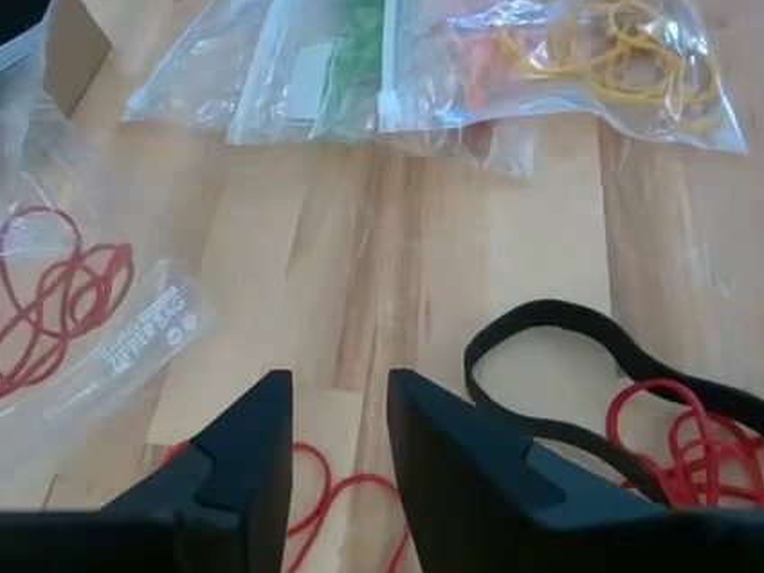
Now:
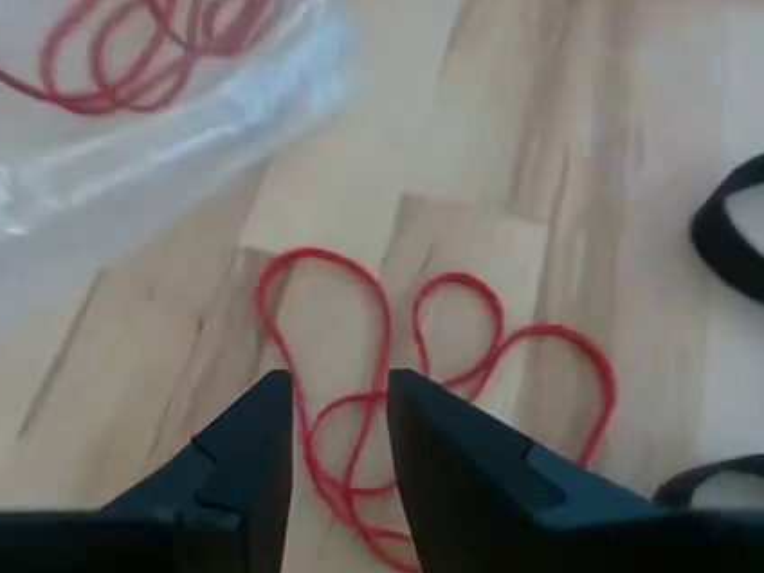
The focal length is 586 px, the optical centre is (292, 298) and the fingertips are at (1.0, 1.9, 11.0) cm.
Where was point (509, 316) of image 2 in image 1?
[334, 470]
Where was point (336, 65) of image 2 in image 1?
[185, 308]
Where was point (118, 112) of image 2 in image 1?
[16, 390]
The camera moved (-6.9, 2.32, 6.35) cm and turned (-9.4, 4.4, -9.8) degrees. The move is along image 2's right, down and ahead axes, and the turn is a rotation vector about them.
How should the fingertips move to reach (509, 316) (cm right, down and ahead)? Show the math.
Match in image 1: (334, 470)
Lens distortion: small
Without the rotation = (334, 470) rotated by (9.4, -4.4, 9.8) degrees = (268, 370)
Shift in x = 268 - 509 = -241 px
Pixels from centre = 268 - 292 = -24 px
Depth = (focal length * move right - pixels from centre * move ahead) / shift = (586 * (-6.9) - (-24) * 6.35) / (-241) = (-4043.4 - (-152.4)) / (-241) = -3891 / (-241) = 16.1 cm
Right of the camera = (x - centre x) * depth / focal length = (509 - 292) * 16.1 / 586 = 6.0 cm
Down from the camera = (y - centre y) * depth / focal length = (316 - 298) * 16.1 / 586 = 0.5 cm
From the fingertips = (right, down, depth) - fingertips = (6.0, 0.5, 16.1) - (1.0, 1.9, 11.0) = (5.0, -1.4, 5.1) cm
If I closed now, would that point be between the fingertips? no
